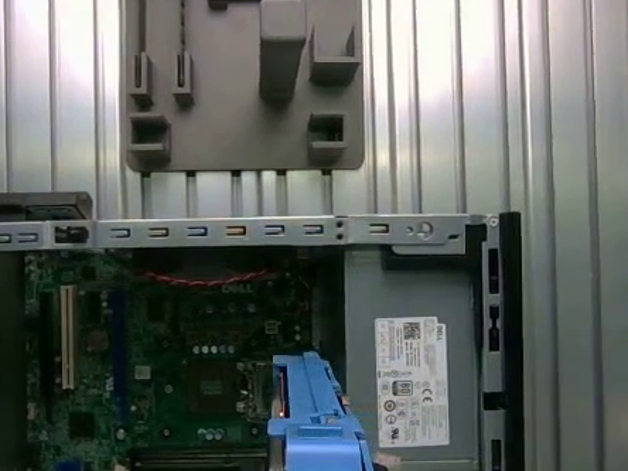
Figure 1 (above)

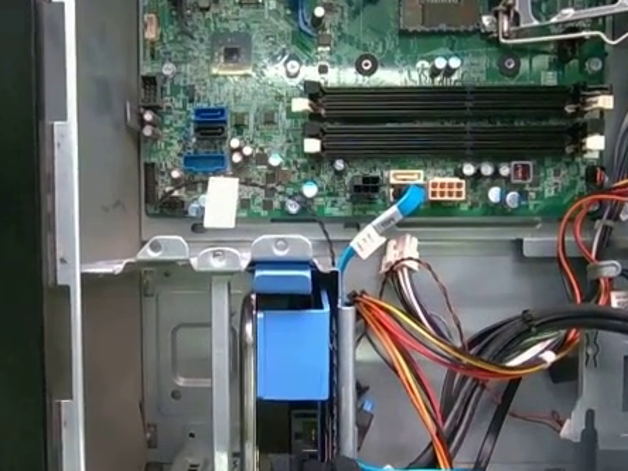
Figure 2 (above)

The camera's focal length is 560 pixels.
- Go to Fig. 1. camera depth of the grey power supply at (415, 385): 13.2 inches
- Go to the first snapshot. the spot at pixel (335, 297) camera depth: 14.8 inches
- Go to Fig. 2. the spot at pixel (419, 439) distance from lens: 12.6 inches
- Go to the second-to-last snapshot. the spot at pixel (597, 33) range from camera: 20.8 inches
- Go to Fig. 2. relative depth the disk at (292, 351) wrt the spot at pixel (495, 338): -4.3 inches
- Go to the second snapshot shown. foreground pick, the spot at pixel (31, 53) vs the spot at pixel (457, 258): the spot at pixel (31, 53)
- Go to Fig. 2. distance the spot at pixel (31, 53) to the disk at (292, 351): 4.3 inches
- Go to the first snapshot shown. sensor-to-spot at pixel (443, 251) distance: 12.9 inches
